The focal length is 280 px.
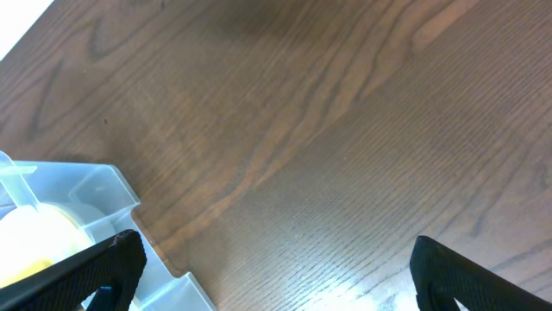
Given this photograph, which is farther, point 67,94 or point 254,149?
point 67,94

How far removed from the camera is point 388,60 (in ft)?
0.941

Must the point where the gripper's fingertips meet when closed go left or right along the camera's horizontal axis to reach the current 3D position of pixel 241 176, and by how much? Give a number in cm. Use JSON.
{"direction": "left", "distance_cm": 3.7}

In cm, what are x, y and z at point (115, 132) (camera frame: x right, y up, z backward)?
(-19.7, 2.7, -34.7)

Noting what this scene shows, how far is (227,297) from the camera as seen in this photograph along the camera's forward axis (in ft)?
1.076

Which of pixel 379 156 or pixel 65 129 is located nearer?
pixel 379 156

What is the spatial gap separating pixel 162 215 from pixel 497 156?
368 millimetres

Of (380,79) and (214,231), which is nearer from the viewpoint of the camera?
(380,79)

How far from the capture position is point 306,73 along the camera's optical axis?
0.302 metres

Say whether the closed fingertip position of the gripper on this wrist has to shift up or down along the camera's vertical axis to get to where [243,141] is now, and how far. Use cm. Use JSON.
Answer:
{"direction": "up", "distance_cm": 5.0}

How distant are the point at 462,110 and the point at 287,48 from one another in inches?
7.45

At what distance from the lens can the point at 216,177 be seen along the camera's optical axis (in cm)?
32.5

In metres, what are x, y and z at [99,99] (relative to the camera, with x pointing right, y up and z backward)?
(-0.219, 0.069, -0.349)

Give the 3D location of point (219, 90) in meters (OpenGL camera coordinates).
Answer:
(-0.062, 0.073, -0.320)

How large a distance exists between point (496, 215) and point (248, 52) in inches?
12.04

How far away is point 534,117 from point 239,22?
0.313 metres

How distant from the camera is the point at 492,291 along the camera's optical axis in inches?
2.39

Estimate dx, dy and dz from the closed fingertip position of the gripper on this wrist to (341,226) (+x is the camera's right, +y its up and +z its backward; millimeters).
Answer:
(73, -43, -207)

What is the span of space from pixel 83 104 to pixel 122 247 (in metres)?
0.347

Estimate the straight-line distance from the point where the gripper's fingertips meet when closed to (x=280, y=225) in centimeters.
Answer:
22.3

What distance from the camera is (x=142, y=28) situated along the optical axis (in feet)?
1.101

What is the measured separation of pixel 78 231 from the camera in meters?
0.248

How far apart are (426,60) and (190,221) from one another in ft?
1.024

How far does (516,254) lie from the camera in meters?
0.272

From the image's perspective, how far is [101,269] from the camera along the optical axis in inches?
2.92
